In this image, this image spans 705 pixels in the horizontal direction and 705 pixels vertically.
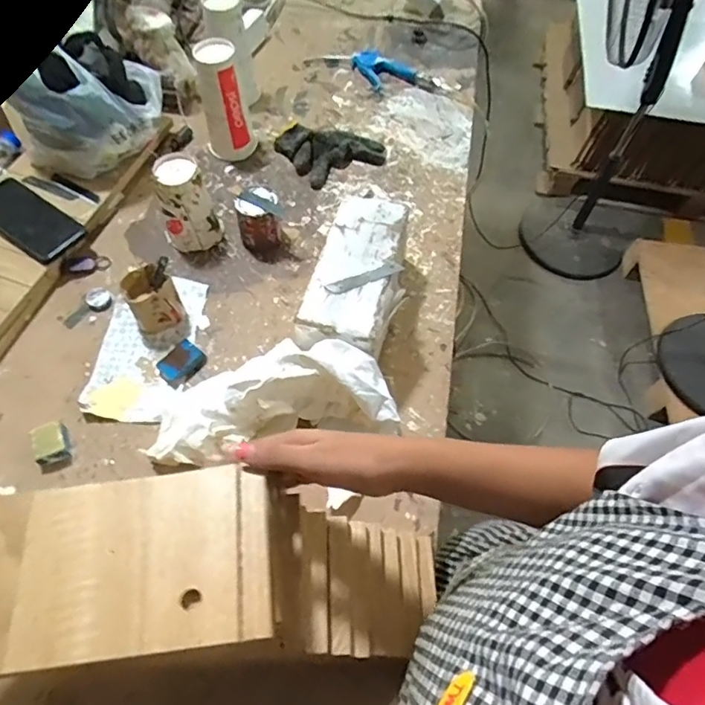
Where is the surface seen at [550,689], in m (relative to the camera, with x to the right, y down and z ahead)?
(0.080, 0.136, 0.214)

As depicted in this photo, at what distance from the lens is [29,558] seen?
37.7 centimetres

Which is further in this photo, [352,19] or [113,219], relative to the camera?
[352,19]

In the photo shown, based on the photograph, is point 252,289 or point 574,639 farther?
point 252,289

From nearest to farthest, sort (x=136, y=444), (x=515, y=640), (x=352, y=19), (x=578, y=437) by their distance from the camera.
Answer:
(x=515, y=640), (x=136, y=444), (x=352, y=19), (x=578, y=437)

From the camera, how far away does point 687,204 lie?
7.221 ft

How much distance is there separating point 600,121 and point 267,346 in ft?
5.74

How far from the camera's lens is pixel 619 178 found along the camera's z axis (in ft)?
6.94

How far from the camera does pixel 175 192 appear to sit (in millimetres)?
744

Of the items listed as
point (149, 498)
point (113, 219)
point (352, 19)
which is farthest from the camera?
point (352, 19)

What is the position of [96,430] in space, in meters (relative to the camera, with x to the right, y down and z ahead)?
(-0.323, 0.099, 0.667)

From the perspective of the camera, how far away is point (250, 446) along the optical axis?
0.41m

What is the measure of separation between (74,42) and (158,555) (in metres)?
0.81

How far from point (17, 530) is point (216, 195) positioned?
64.9cm

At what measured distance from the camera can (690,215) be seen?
228.3cm

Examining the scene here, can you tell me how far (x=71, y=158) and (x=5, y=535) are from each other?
0.65m

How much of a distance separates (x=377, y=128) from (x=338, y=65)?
233 millimetres

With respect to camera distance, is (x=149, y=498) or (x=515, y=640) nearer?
(x=515, y=640)

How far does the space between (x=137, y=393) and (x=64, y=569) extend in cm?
34.6

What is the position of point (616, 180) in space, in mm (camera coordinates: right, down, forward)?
(1060, -690, 2124)

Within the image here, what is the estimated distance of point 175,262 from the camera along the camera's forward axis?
0.81 meters

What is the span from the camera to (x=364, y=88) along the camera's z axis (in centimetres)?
107.5

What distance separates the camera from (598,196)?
2.19 m
